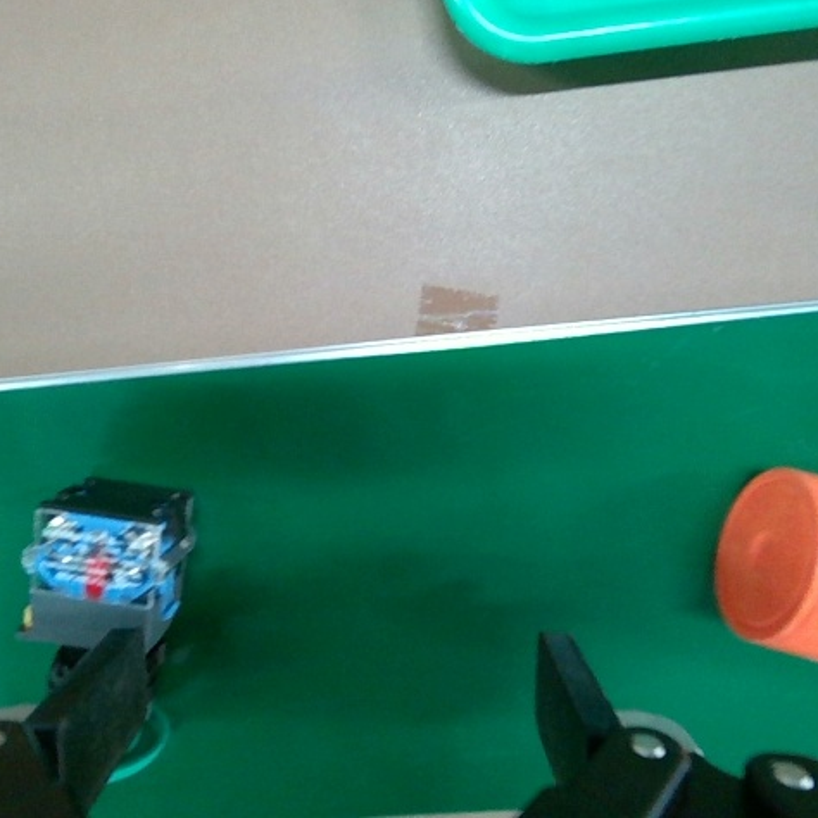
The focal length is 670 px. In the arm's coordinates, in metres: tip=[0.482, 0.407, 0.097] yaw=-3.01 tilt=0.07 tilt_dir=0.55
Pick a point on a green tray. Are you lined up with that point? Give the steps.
Green tray: at (522, 25)
Spot straight below the gripper: (360, 593)
Error right in the picture ≈ 0.051 m
Error up in the picture ≈ 0.174 m
Picture right, in the arm's axes = (cos(yaw), sin(yaw)) = (cos(-3.01), sin(-3.01)) = (-0.991, -0.131)
Picture up, in the arm's axes = (-sin(yaw), cos(yaw)) = (0.131, -0.991)
Move = error right * picture right + error up * picture up = 0.051 * (-0.991, -0.131) + 0.174 * (0.131, -0.991) = (-0.028, -0.179) m
Target = tip + move = (0.482, 0.407) + (-0.028, -0.179) = (0.454, 0.228) m
Distance to move = sqrt((-0.028)^2 + (-0.179)^2) = 0.181 m
Lined up (within 0.02 m)? 0.181 >= 0.02, so no
